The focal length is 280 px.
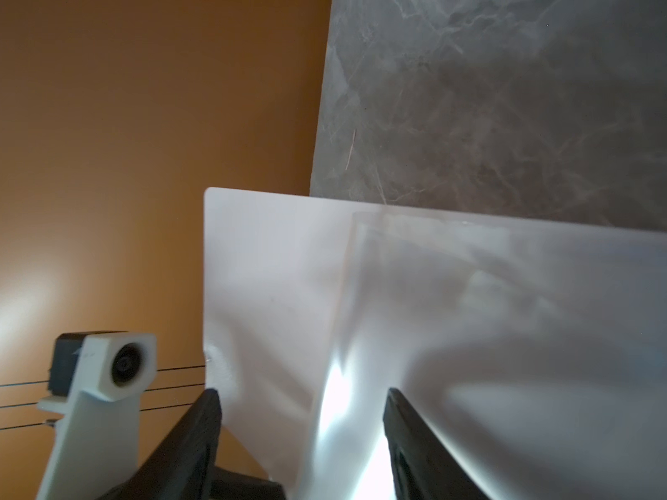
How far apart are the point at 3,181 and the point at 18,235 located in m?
0.062

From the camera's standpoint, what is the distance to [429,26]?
182mm

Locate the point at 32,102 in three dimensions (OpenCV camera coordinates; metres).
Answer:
(-0.341, -0.156, 0.274)

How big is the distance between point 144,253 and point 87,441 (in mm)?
291

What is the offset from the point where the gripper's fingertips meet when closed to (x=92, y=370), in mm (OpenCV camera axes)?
(-111, 9, 34)

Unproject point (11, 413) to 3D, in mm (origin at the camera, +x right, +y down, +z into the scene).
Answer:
(-472, 224, 360)

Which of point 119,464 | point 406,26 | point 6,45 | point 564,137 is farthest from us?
point 6,45

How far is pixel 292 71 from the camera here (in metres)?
0.364

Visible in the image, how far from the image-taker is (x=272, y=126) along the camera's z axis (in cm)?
37.7

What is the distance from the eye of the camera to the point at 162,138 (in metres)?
0.334

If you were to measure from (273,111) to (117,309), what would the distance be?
34.7cm

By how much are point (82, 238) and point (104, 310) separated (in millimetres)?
102

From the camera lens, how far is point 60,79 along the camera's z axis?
278 mm

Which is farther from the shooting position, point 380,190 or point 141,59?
point 141,59

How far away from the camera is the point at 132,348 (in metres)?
0.149

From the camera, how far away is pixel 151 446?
47.0 cm

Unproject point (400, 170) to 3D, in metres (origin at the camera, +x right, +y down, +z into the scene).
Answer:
(0.046, -0.053, 0.205)

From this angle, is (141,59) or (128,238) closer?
(141,59)

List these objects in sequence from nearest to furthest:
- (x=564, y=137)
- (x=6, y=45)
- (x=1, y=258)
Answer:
1. (x=564, y=137)
2. (x=6, y=45)
3. (x=1, y=258)

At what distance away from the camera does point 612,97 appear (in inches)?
4.10

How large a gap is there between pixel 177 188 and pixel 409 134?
0.309m

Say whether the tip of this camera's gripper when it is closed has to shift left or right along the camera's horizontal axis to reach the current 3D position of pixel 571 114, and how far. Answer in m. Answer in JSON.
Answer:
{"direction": "right", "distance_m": 0.098}

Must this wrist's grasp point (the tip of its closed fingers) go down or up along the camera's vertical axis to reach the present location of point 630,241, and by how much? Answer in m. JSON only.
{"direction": "up", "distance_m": 0.051}

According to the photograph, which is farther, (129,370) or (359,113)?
(359,113)

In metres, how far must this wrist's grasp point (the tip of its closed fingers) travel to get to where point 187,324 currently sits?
0.402

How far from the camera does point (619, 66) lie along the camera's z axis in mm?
103
